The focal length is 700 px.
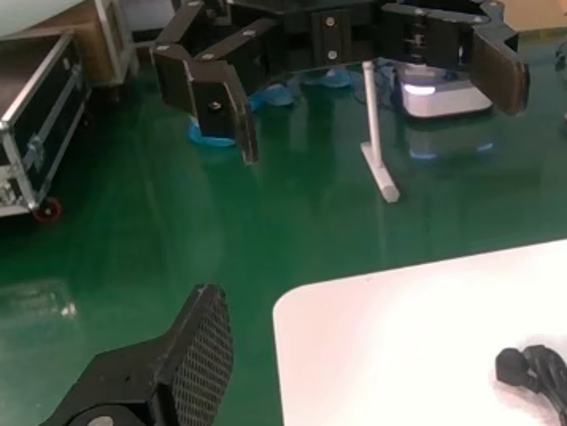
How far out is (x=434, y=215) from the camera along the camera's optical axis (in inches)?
97.74

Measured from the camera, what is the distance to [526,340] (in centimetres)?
74.6

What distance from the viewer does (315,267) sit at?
2.286 metres

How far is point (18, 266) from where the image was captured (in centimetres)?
255.8

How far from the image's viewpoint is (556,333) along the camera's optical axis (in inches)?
29.48

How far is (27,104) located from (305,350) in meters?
2.151

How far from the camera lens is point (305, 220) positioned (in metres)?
2.574

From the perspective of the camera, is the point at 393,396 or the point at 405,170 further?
the point at 405,170

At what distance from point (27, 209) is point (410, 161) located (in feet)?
4.756

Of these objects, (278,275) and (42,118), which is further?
(42,118)

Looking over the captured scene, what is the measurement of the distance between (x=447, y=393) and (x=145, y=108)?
3.313m

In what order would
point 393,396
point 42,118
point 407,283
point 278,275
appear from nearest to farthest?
1. point 393,396
2. point 407,283
3. point 278,275
4. point 42,118

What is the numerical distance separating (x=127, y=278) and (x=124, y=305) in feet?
0.500

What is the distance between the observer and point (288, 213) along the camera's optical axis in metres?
2.639

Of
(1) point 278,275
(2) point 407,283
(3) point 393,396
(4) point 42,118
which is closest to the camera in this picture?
(3) point 393,396

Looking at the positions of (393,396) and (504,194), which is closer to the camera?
(393,396)

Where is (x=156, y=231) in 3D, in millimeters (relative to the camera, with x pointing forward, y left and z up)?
(2642, 449, -71)

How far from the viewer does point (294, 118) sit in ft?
11.358

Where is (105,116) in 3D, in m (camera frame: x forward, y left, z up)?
(3.779, 0.882, 0.481)

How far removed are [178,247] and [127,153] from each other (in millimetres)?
926

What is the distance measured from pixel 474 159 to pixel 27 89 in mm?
1715

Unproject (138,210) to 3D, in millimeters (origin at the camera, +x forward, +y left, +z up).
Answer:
(2811, 541, 4)

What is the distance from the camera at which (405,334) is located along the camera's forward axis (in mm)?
788
